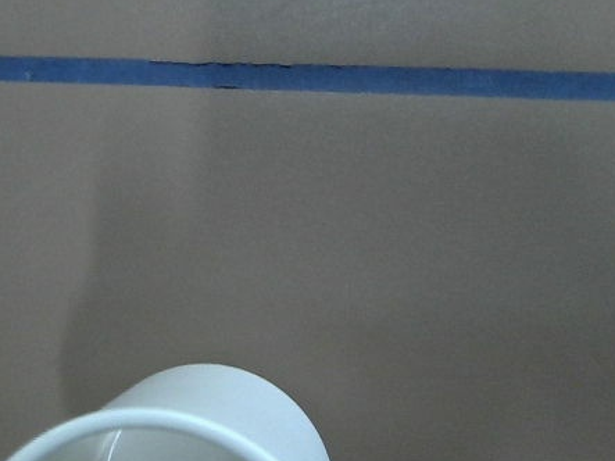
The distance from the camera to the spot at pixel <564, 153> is 0.231 m.
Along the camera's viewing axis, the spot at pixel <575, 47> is 0.232 m out.
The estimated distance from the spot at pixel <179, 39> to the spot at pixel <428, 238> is 0.117 m.
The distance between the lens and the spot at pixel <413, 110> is 0.232 m.
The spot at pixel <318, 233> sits 0.232 m from the camera.
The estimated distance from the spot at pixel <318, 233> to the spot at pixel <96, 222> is 0.082 m.
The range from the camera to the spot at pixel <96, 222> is 0.234 m.
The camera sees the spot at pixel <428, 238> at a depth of 0.231 m.
